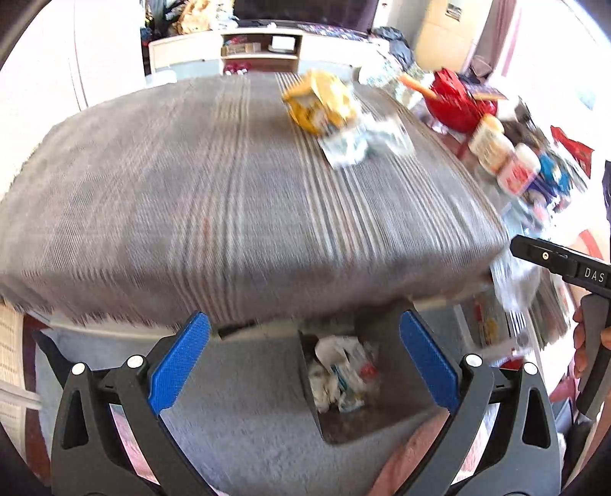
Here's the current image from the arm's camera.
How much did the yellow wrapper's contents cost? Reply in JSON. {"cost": null, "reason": "can't tell from the photo"}
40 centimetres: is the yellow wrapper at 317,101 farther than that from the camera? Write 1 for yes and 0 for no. 0
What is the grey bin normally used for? Holding trash
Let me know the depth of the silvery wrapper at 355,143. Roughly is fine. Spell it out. twenty-six centimetres
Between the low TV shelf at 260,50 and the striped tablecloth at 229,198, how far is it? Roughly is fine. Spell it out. one hundred fifty-nine centimetres
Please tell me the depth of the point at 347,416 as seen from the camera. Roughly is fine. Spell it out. thirty-seven centimetres
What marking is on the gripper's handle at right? The letters "DAS"
